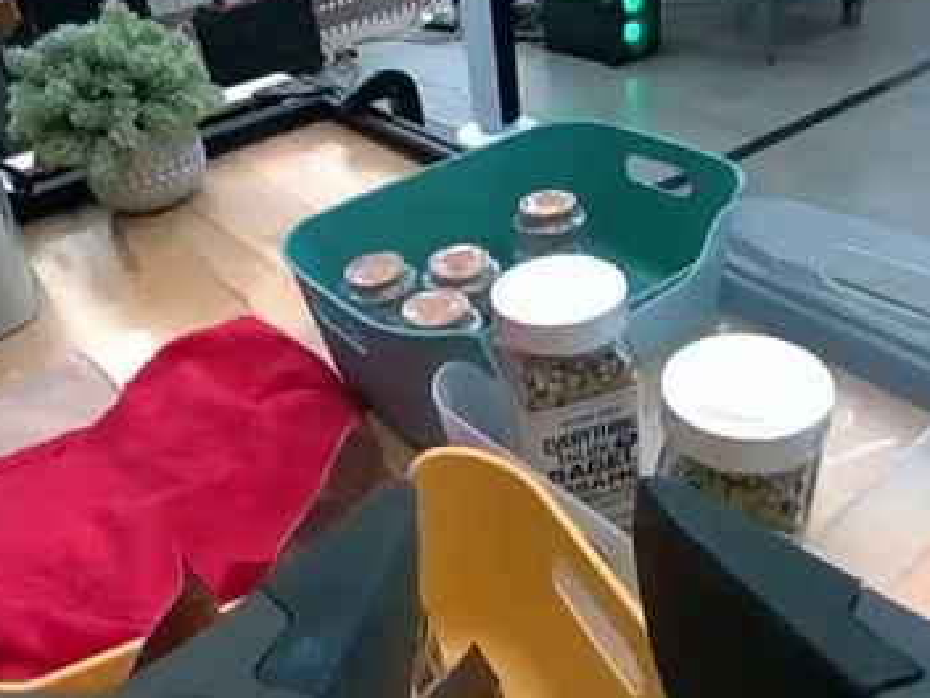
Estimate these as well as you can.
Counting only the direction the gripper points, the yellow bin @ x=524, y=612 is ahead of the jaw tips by fourteen centimetres.
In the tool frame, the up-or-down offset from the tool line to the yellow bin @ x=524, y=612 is eleven centimetres down.
